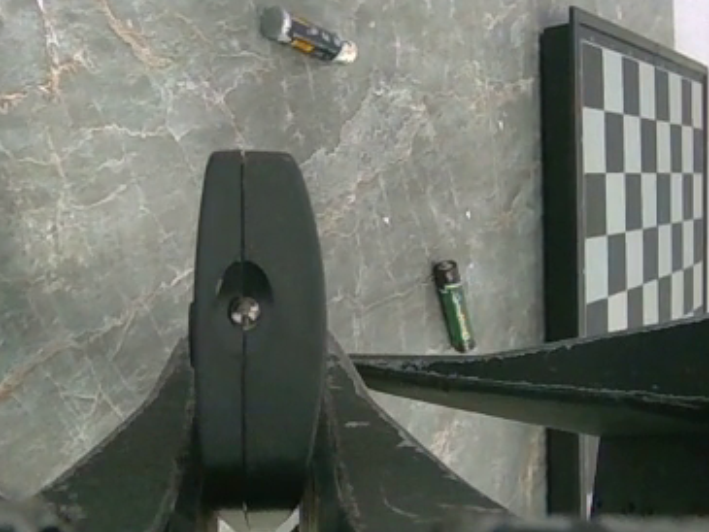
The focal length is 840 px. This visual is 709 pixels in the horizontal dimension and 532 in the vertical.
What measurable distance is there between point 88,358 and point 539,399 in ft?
0.370

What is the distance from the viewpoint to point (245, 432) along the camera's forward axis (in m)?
0.093

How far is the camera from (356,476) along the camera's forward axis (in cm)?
8.6

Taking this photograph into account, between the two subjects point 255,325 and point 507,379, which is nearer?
point 255,325

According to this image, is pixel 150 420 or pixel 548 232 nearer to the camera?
pixel 150 420

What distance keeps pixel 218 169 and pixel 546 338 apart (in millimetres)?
409

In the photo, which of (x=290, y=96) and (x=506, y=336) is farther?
(x=506, y=336)

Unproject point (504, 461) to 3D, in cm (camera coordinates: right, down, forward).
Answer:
(7.4, 9.9, 43.6)

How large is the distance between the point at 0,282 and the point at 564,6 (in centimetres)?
39.5

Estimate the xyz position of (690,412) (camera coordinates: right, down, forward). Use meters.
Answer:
(0.065, 0.029, 0.172)

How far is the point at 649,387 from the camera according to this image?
178mm

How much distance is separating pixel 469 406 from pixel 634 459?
0.040 metres

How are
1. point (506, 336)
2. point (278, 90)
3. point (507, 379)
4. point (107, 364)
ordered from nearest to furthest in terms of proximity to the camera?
point (507, 379) → point (107, 364) → point (278, 90) → point (506, 336)

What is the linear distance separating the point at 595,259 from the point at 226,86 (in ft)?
0.940

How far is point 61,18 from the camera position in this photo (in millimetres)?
205

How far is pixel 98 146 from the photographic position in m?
0.215

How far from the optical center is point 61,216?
20.6 cm

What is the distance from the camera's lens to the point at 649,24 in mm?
644

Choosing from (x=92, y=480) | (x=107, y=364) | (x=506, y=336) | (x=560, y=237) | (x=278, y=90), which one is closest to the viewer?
(x=92, y=480)

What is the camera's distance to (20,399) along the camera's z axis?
7.79 inches

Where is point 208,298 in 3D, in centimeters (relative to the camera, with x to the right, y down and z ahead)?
(-1.6, 0.3, 9.2)

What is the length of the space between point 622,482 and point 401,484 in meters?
0.142

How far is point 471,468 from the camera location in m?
0.405
